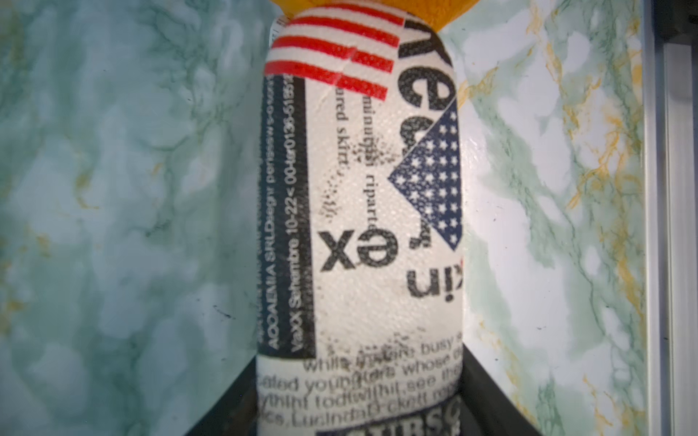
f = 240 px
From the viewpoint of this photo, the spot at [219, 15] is 6 inches away.
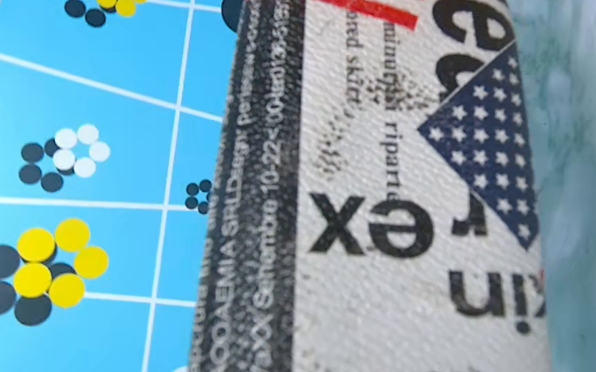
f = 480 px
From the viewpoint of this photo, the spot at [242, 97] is 3 inches away.
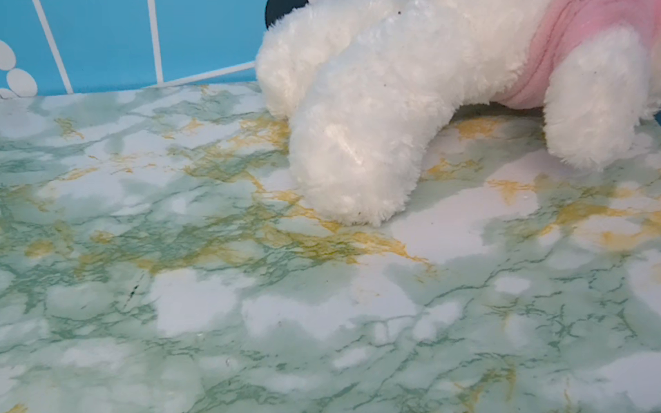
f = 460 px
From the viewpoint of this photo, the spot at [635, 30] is 10 inches away.
